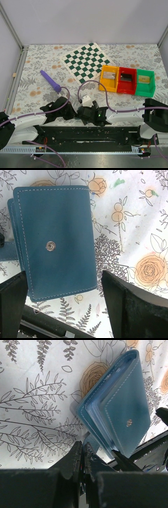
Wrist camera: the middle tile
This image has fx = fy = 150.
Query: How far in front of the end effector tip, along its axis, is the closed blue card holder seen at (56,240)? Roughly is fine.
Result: 0.02m
